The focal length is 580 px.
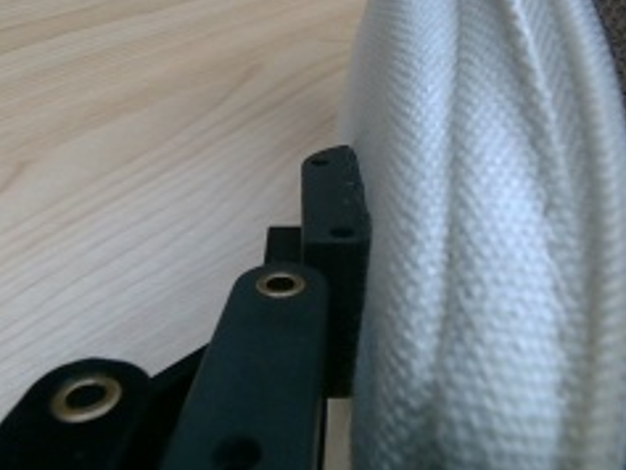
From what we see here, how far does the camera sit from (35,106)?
0.217 metres

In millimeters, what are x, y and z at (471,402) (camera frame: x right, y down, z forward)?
(17, 18, 63)

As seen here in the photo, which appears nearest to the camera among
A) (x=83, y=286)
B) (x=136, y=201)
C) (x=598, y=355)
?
(x=598, y=355)

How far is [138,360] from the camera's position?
17.1 centimetres

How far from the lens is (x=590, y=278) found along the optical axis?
65mm

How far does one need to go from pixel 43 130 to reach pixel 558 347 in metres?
0.201

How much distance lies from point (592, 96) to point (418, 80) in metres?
0.024

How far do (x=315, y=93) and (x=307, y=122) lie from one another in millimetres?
21

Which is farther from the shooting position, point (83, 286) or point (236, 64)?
point (236, 64)

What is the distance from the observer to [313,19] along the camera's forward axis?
0.302 m

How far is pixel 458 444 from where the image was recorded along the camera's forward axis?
0.063 m

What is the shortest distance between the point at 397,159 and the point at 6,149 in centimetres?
17.2

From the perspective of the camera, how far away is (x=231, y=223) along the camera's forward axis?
20.9 cm

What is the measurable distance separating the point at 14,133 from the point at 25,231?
0.145 feet

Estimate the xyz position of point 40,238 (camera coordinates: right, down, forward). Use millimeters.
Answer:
(-87, 1, 186)

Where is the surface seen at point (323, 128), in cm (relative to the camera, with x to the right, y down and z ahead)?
(0.5, -4.7, 25.2)

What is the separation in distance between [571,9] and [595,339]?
0.047 metres

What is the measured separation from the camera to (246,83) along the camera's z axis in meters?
0.257

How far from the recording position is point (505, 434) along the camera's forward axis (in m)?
0.061

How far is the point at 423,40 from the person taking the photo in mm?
86

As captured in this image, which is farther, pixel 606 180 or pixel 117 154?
pixel 117 154

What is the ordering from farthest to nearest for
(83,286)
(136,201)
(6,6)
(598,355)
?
(6,6) → (136,201) → (83,286) → (598,355)

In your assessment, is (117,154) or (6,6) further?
(6,6)
